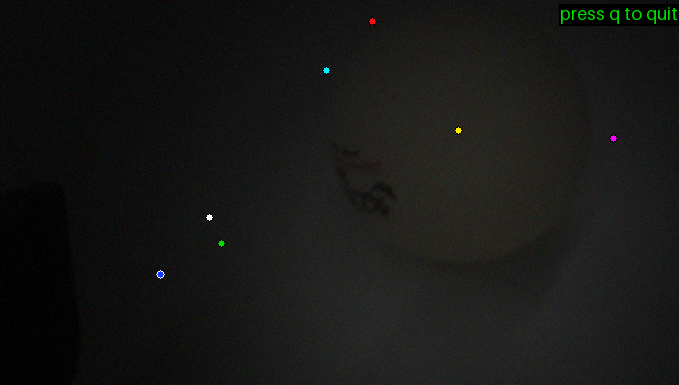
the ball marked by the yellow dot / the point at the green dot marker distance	46 mm
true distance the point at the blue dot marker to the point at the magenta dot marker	90 mm
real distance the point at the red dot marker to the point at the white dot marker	59 mm
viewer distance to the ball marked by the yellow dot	113 mm
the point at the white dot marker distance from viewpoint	138 mm
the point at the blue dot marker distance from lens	132 mm
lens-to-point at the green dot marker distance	136 mm
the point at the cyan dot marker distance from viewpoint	161 mm
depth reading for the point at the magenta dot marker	160 mm
